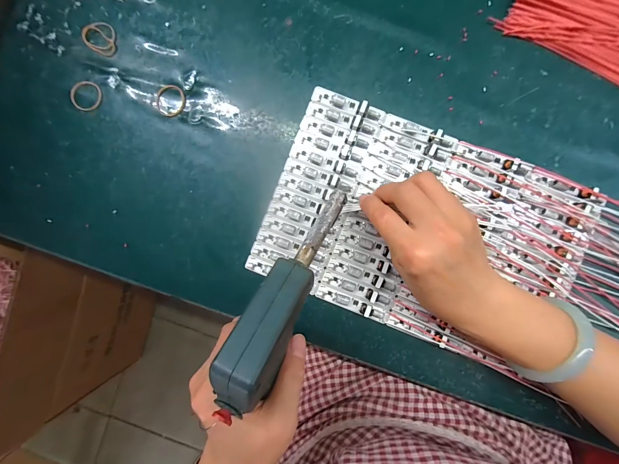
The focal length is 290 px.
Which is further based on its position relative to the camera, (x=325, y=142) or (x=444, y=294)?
(x=325, y=142)

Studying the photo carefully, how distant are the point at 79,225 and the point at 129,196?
0.062 meters

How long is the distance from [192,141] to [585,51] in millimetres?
386

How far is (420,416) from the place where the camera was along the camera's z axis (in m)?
0.322

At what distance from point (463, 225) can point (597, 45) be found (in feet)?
0.781

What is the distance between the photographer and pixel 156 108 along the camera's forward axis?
29.7 cm

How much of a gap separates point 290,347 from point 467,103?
27.8cm

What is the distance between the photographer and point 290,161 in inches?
11.46

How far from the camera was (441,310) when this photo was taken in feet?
0.761

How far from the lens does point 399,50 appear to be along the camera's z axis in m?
0.284

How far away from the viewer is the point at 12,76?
304mm

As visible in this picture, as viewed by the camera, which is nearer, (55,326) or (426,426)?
(426,426)

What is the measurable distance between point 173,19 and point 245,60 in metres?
0.086

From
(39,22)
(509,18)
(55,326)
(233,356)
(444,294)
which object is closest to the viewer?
(233,356)

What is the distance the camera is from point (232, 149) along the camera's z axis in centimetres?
29.6

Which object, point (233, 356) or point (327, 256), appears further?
point (327, 256)

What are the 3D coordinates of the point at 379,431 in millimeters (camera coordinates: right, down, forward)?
(76, 217, 317)

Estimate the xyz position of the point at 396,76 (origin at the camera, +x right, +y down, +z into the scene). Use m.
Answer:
(0.085, -0.152, 0.284)

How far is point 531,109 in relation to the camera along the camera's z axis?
0.918 ft

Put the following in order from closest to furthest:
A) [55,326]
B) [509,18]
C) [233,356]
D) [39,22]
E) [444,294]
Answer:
[233,356] → [444,294] → [509,18] → [39,22] → [55,326]

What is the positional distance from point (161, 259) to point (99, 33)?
240 millimetres

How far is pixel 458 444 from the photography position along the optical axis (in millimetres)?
306

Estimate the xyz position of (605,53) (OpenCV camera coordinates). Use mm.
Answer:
(274, -166, 270)
